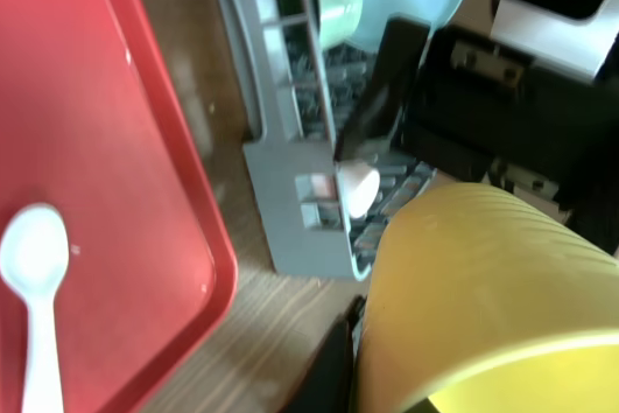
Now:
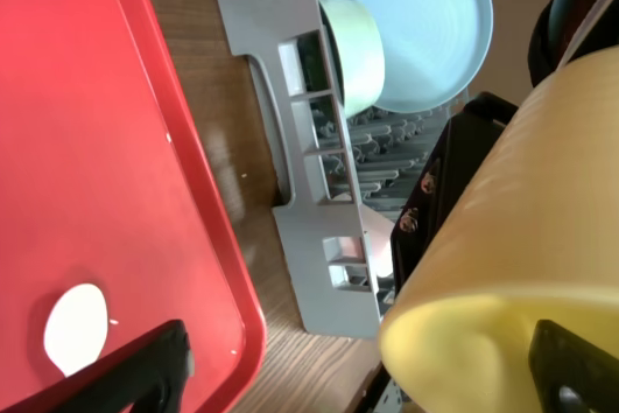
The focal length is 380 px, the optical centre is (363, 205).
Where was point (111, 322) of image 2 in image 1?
[72, 250]
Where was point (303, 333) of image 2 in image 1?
[273, 274]
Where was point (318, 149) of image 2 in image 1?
[291, 83]
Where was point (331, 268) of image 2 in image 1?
[303, 208]
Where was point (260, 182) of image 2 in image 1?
[229, 117]
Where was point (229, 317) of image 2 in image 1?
[198, 254]
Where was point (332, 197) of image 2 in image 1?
[306, 136]
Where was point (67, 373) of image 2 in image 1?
[26, 299]
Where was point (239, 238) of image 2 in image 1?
[208, 173]
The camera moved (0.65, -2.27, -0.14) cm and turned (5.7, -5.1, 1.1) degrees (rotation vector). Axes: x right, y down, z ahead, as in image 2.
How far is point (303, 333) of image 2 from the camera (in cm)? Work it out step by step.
Same point in image 1: (273, 274)
Lens distortion: small
Without the rotation = (273, 274) rotated by (-5.7, 5.1, -1.1) degrees = (308, 314)
Disparity in y = 314 - 333 = -19 px
Pixels from centre = 314 - 205 = 109 px
Depth = (focal length * move down - pixels from centre * move ahead) / disparity = (380 * (-2.27) - 109 * (-0.14)) / (-19) = (-862.6 - (-15.26)) / (-19) = -847.34 / (-19) = 44.6 cm
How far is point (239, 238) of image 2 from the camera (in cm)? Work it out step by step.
Same point in image 1: (208, 173)
Lens distortion: small
Without the rotation = (208, 173) rotated by (-5.7, 5.1, -1.1) degrees = (246, 214)
Disparity in y = 214 - 238 = -24 px
Pixels from centre = 214 - 205 = 9 px
Depth = (focal length * move down - pixels from centre * move ahead) / disparity = (380 * (-2.27) - 9 * (-0.14)) / (-24) = (-862.6 - (-1.26)) / (-24) = -861.34 / (-24) = 35.9 cm
